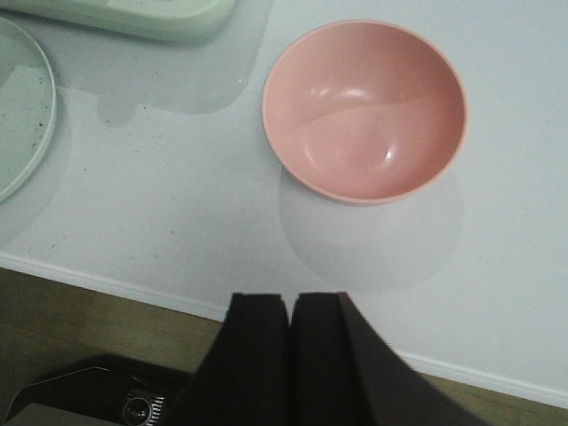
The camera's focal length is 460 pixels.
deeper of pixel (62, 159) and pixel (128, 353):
Pixel (128, 353)
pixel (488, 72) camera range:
37.2 centimetres
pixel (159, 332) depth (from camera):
104.2 centimetres
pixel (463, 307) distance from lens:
32.0 centimetres
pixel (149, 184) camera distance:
34.8 centimetres
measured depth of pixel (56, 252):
33.3 centimetres
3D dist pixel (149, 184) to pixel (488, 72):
28.3 centimetres
